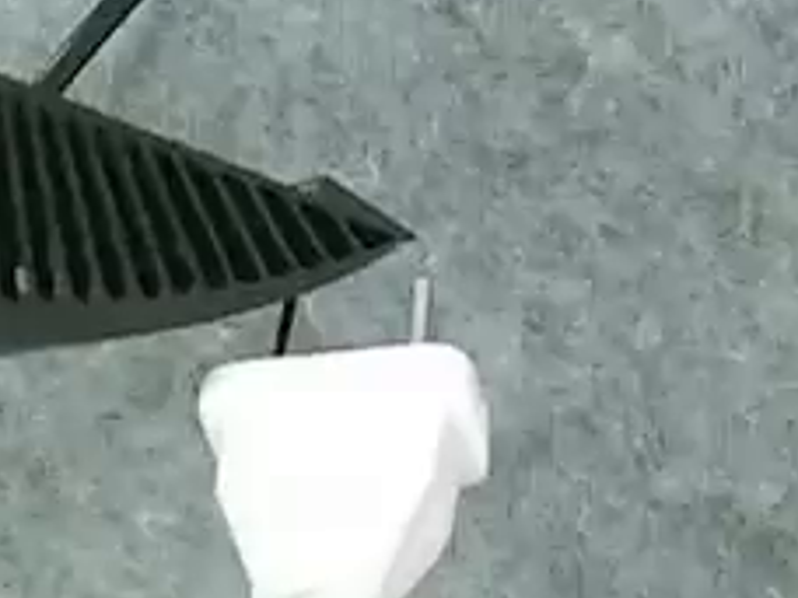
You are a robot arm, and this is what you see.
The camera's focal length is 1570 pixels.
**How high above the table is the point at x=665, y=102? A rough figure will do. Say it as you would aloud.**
Zero centimetres

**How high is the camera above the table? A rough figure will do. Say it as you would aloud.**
Thirty centimetres

